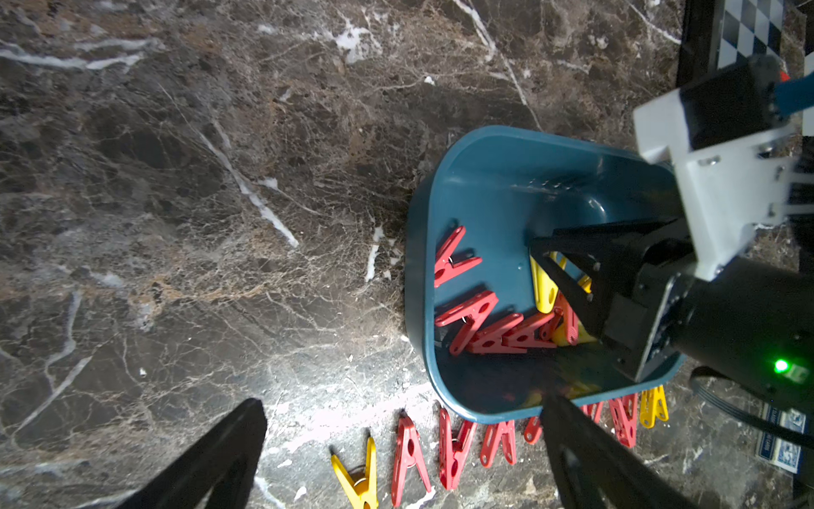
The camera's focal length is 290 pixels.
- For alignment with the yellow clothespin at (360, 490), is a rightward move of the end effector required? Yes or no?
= No.
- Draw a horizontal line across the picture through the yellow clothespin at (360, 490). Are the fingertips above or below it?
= Above.
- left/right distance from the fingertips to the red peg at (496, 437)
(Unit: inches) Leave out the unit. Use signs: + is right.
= +3.1
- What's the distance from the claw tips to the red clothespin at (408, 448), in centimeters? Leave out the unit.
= 14.8
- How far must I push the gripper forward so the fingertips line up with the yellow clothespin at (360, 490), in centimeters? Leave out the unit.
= 4.3
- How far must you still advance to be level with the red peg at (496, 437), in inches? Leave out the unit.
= 3.2
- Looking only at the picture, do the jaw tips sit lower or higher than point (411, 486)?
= Higher.
